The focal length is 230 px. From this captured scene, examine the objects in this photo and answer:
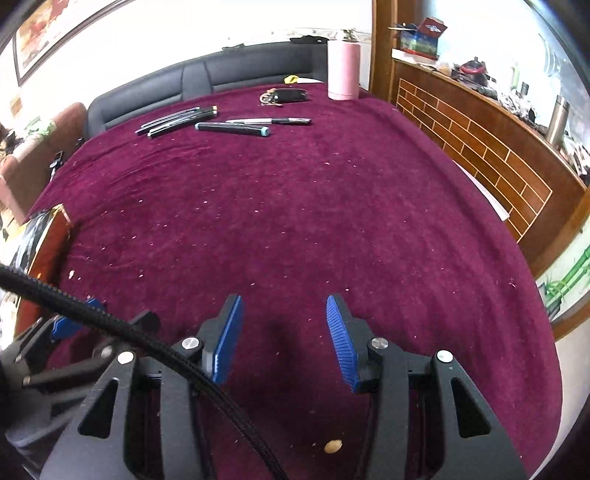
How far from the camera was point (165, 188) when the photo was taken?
25.1 cm

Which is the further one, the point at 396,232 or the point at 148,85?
the point at 148,85

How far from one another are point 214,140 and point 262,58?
1187 millimetres

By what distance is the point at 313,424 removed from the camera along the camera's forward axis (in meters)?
0.102

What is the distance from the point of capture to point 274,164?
260 millimetres

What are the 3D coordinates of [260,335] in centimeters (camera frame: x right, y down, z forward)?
(-1.5, 6.1, 14.2)

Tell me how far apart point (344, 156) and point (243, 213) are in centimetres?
15.3

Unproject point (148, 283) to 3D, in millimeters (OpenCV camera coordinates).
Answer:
(-116, 35, 169)

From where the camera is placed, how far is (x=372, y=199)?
0.215 metres

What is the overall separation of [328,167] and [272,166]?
0.066 metres

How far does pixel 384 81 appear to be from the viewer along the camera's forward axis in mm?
1064

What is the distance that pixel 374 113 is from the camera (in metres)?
0.354

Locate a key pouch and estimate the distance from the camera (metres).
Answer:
[290, 95], 0.395 metres

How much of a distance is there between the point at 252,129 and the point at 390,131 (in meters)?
0.224

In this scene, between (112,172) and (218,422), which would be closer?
(218,422)

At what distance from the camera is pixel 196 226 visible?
20.7 centimetres

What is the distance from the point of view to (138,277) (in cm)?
17.3

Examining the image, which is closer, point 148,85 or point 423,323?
point 423,323
